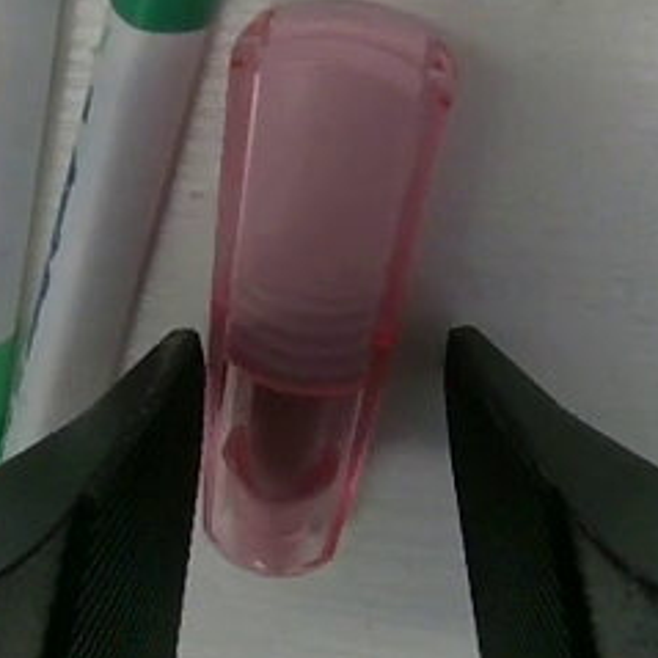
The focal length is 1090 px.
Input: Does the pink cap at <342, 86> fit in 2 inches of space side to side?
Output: Yes.
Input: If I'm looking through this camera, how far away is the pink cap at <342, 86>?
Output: About 5.0 inches.
